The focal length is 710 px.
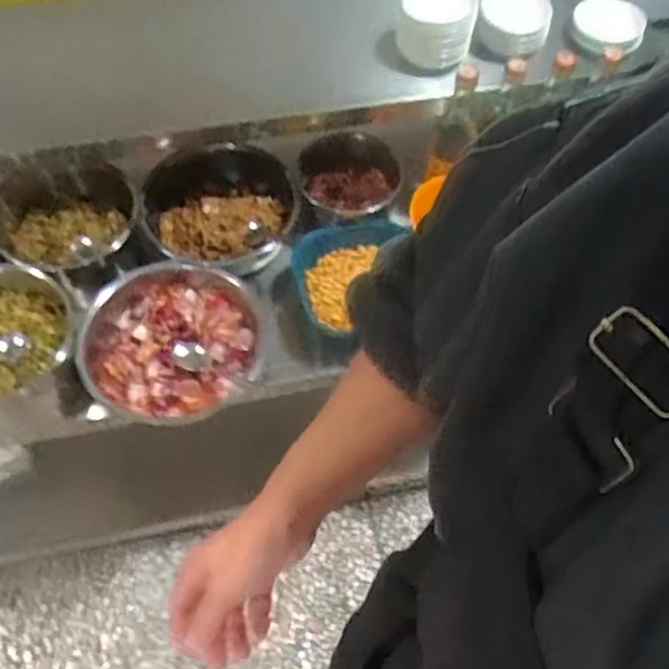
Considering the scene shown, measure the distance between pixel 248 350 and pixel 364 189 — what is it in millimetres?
339

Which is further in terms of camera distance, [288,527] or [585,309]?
[288,527]

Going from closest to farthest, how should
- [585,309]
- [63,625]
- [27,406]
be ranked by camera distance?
[585,309] → [27,406] → [63,625]

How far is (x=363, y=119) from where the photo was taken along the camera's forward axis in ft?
3.493

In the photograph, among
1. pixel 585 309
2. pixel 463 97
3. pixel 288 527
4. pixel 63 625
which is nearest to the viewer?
pixel 585 309

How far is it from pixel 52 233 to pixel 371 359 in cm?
77.1

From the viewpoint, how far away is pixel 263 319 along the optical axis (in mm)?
989

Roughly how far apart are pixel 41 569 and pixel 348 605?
2.017 ft

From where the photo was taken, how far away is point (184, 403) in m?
0.945

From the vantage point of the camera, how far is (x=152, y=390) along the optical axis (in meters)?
0.943

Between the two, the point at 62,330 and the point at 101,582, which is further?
the point at 101,582

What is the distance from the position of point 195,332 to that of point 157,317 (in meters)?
0.062

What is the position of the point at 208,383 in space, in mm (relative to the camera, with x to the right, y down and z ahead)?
(-168, 65, 953)

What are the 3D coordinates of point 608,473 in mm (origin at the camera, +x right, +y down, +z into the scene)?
(91, 46, 238)

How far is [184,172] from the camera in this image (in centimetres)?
113.8

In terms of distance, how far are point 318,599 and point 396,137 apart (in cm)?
89.9

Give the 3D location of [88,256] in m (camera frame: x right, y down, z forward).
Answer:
(-0.352, -0.111, 1.023)

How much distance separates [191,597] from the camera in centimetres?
50.1

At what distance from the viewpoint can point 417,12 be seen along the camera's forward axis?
106.2cm

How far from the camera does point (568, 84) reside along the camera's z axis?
1.057m

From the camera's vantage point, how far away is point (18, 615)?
1378 millimetres

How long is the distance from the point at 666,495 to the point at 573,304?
2.65 inches

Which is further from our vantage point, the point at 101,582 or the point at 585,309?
the point at 101,582
